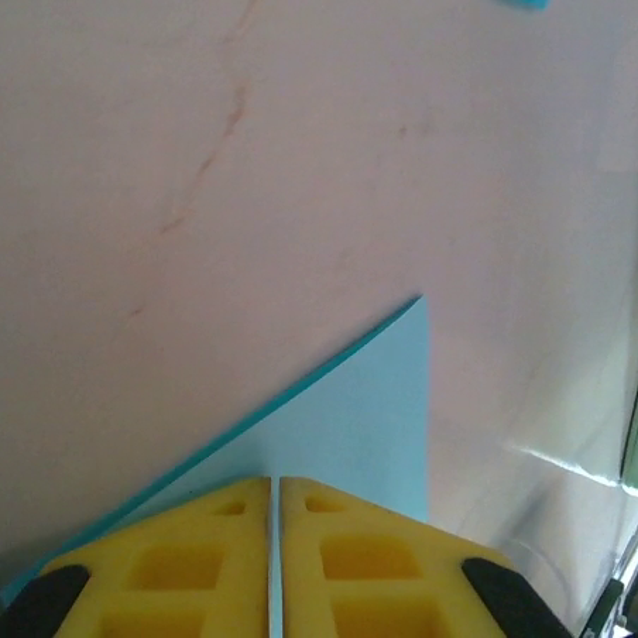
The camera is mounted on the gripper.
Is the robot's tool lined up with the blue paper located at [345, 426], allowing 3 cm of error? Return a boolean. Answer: True
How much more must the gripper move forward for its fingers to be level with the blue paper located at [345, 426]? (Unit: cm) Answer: 2.3
